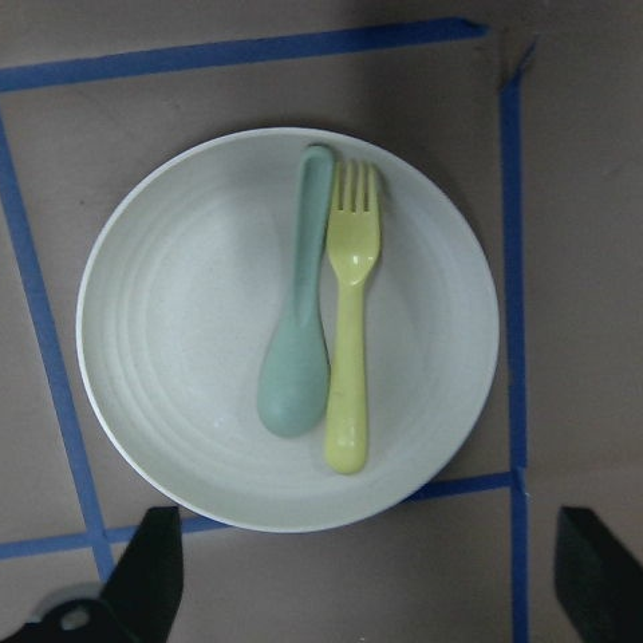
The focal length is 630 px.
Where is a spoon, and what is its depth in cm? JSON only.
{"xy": [295, 369], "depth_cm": 32.5}
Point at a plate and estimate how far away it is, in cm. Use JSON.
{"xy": [180, 302], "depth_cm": 31.5}
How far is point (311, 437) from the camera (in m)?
0.348
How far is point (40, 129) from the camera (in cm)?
28.7
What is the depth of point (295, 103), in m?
0.292
